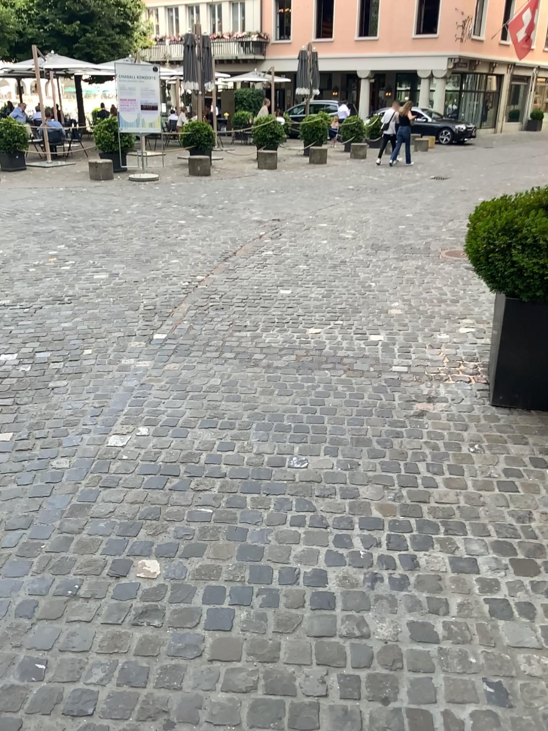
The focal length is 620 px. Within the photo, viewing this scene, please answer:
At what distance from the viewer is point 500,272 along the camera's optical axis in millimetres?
3085

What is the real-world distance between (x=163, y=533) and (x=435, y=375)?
2.09m

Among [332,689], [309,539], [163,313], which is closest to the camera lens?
[332,689]

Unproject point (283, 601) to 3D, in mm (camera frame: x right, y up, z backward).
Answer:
(30, -763, -2031)

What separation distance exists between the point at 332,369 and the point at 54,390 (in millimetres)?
1682

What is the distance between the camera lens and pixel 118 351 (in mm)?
4233

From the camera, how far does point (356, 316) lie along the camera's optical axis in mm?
4844

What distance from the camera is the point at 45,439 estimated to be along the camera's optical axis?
10.1ft

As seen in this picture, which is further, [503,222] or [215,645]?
[503,222]

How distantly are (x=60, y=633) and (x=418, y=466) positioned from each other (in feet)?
5.35

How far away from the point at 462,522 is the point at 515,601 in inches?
17.2

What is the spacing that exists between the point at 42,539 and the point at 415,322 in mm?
3193

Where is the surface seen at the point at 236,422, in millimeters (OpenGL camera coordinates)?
(-197, -296, -3256)

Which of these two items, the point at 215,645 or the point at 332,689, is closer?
the point at 332,689

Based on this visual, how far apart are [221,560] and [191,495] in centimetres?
45

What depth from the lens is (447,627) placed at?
1915 mm

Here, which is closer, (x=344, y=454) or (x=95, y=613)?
(x=95, y=613)

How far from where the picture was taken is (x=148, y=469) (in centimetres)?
282

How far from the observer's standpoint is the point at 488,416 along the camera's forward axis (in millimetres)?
3282

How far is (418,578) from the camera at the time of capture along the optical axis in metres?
2.13

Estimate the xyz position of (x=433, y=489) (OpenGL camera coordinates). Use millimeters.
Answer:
(671, -525, -2640)

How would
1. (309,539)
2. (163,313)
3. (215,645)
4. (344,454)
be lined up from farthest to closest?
(163,313), (344,454), (309,539), (215,645)

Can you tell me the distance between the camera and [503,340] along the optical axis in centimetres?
321
